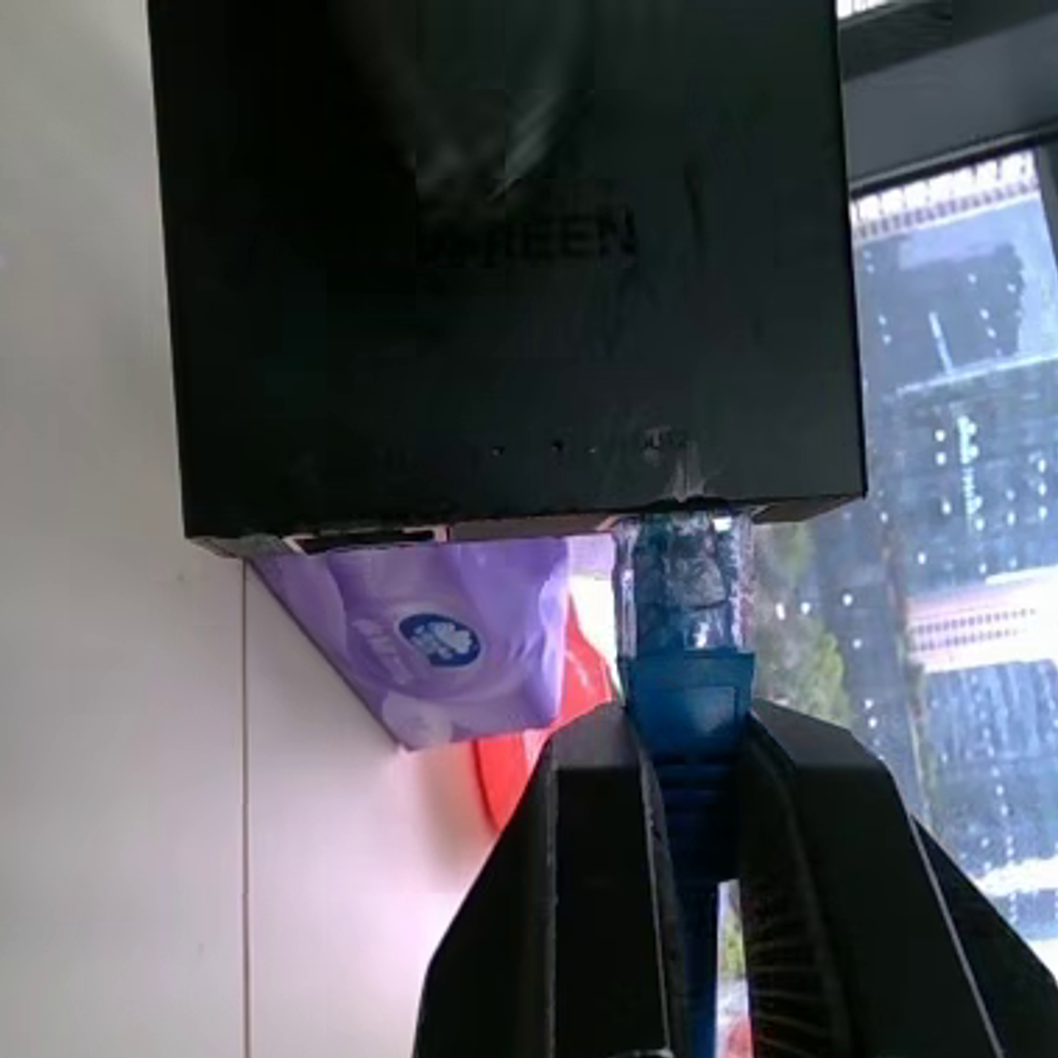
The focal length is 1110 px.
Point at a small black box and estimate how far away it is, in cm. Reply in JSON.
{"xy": [595, 347], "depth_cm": 8.3}
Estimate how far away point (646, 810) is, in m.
0.078
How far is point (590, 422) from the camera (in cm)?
8.4
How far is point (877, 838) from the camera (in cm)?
7.3
